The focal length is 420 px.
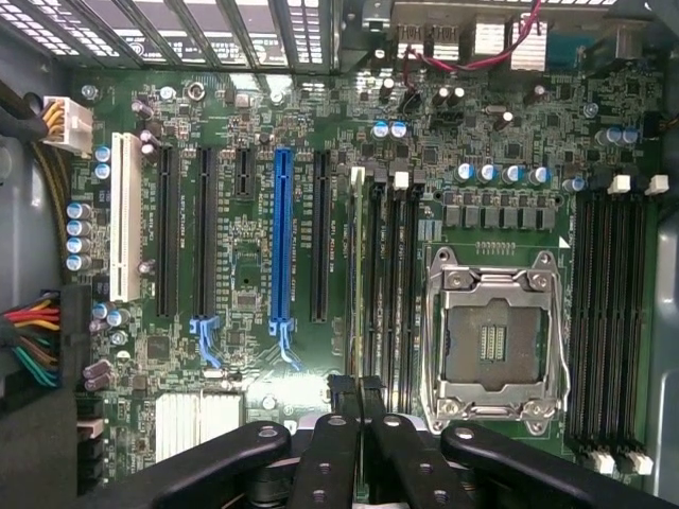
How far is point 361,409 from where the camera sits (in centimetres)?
12.4

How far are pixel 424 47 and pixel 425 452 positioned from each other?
196mm

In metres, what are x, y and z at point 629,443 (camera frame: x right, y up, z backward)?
(0.160, -0.101, -0.227)

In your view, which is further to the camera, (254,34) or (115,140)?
(115,140)

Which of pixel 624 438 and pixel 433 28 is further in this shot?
pixel 624 438

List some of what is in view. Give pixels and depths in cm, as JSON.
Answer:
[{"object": "empty CPU socket", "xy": [494, 340], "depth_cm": 22.9}, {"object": "ram", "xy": [355, 265], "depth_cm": 22.4}]

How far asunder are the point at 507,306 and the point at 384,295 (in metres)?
0.07

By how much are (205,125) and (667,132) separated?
0.828ft

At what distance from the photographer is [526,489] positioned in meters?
0.09

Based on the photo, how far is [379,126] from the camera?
21.9cm

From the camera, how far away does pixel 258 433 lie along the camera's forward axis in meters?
0.10

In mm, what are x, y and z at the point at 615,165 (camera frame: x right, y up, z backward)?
(154, 52, -230)

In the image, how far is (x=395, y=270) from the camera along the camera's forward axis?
22.8cm

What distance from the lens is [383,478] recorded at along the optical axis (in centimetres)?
9.4

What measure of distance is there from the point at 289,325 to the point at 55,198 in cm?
14.0

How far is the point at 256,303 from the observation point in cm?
22.9

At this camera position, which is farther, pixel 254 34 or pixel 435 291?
pixel 435 291

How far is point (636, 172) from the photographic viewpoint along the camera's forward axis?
0.743ft
